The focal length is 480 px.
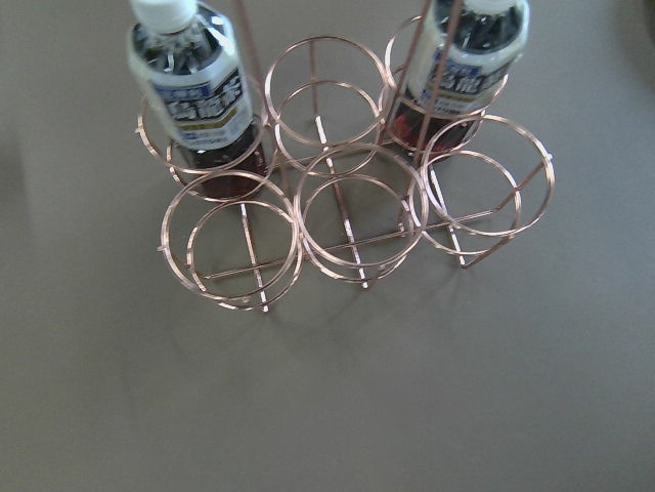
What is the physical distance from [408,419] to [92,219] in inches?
12.82

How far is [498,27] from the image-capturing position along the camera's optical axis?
0.857 feet

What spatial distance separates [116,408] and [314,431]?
0.164m

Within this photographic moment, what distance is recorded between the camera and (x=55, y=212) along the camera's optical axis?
16.91 inches

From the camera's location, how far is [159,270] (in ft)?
1.369

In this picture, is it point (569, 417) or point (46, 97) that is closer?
point (569, 417)

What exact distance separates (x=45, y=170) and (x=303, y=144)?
240 mm

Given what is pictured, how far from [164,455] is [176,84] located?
0.287m

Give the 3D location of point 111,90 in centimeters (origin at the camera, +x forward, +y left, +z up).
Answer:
(46.0, 21.0, 15.3)

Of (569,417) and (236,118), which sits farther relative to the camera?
(569,417)

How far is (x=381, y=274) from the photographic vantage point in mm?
410

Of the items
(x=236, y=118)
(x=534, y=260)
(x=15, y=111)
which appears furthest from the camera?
(x=15, y=111)

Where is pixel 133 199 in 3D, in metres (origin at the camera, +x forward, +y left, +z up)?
(0.433, 0.177, 0.045)

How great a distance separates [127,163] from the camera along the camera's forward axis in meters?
0.441

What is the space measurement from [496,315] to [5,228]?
1.448ft

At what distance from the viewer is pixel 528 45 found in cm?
47.2

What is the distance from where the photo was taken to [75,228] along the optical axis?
42.6cm

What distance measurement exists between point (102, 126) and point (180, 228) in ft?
0.422

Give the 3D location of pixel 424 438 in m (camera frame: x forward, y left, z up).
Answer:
(0.385, -0.078, -0.153)

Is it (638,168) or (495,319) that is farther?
(638,168)

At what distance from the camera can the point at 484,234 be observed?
0.409 m

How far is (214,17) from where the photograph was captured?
26.6 cm

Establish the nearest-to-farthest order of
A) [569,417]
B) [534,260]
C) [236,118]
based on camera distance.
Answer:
[236,118] → [569,417] → [534,260]
